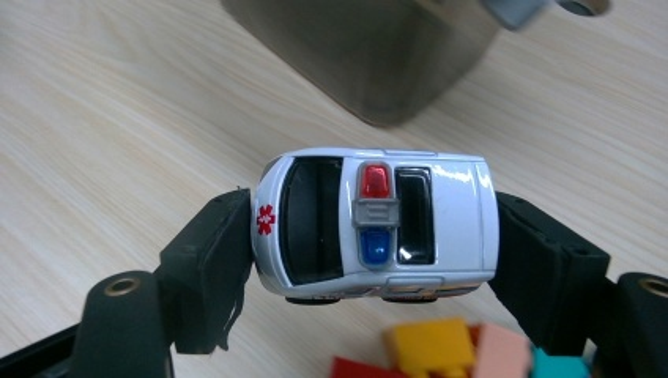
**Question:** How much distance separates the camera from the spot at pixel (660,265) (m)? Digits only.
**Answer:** 0.194

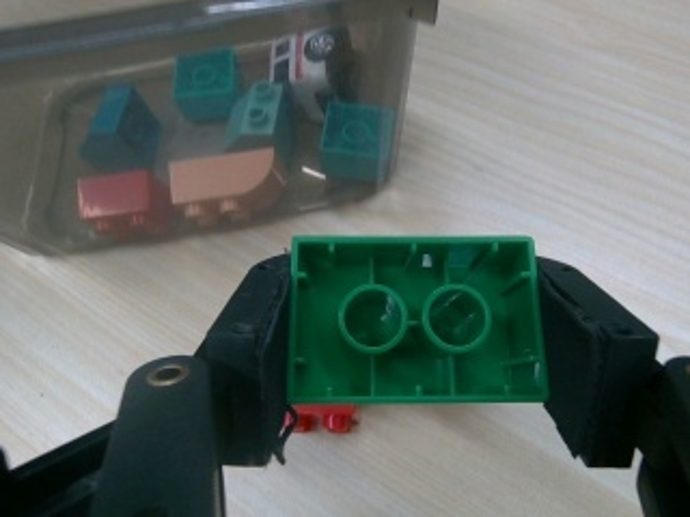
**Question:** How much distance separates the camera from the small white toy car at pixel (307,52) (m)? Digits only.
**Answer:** 0.137

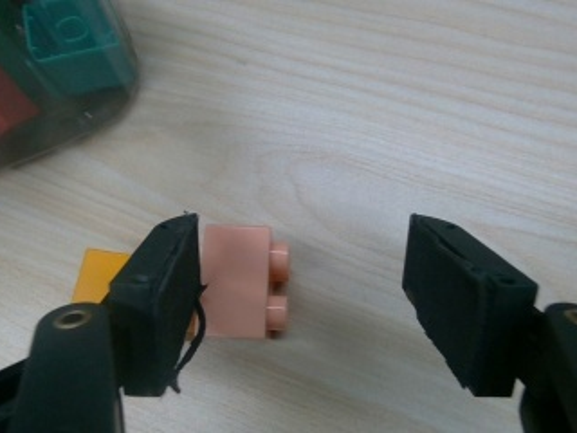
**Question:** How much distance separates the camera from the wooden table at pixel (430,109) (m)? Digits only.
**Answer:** 0.160

